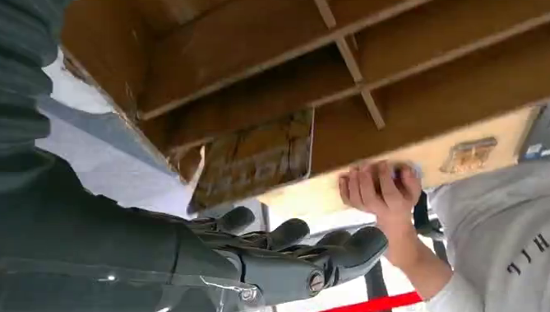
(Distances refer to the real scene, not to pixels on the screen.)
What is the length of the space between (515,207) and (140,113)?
2.979 ft

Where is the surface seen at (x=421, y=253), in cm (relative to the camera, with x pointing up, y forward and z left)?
(-20.5, 73.9, -30.9)

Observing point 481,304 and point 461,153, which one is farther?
point 481,304

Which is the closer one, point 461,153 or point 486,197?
point 461,153

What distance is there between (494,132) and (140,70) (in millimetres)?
453

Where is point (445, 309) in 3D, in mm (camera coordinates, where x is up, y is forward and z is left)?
(-328, 747, -365)

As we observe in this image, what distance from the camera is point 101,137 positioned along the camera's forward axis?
169.1 cm

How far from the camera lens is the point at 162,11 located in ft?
0.640

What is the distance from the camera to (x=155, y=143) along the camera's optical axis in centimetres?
18.5

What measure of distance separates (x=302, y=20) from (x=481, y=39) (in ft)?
0.236

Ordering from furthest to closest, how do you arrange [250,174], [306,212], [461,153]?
[306,212], [461,153], [250,174]

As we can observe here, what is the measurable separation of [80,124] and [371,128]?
1.687m

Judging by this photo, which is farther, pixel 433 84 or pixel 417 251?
pixel 417 251

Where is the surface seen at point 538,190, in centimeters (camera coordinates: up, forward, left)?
(-8.2, 81.2, -62.5)

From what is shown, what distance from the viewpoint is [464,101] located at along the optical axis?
0.158 m

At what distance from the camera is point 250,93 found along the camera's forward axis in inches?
7.18

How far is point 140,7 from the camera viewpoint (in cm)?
19.4

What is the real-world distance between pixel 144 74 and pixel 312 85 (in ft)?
0.297

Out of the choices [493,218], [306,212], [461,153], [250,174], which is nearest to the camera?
[250,174]

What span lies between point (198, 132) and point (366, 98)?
3.40 inches

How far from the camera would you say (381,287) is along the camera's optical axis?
3.351 m

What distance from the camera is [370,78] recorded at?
0.151m

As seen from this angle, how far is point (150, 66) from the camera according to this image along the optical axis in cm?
19.3
